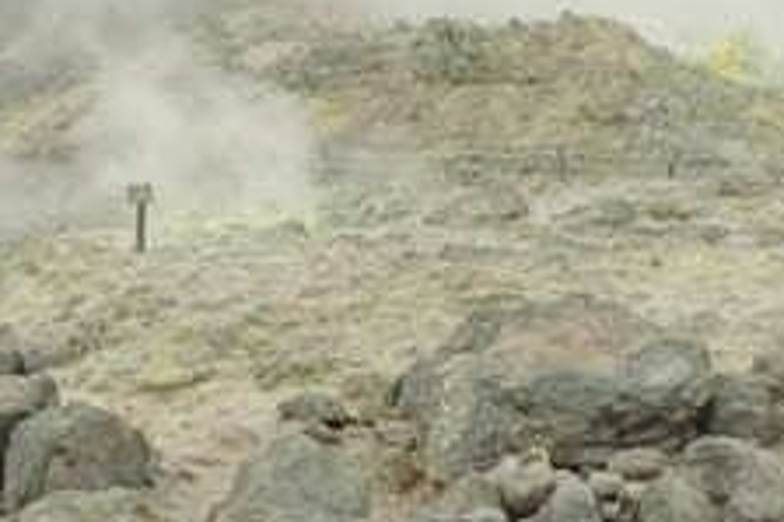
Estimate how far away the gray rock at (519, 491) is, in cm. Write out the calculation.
Edge pixels: (488, 482), (557, 482)
Physical size ≈ 33.1 cm
Size in pixels = 557 - 488 = 69 px
Focal length ≈ 1250 px
Depth = focal length * physical size / size in pixels = 1250 * 33.1 / 69 = 599.6 cm
